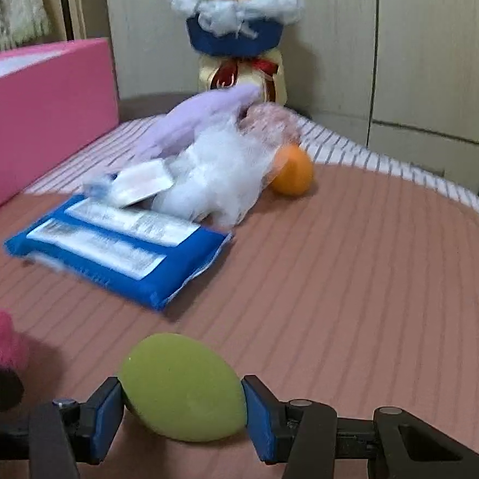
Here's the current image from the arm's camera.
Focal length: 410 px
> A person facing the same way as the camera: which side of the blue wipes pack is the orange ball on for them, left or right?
right
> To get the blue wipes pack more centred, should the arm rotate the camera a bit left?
yes
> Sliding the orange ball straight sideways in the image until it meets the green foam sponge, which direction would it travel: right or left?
left
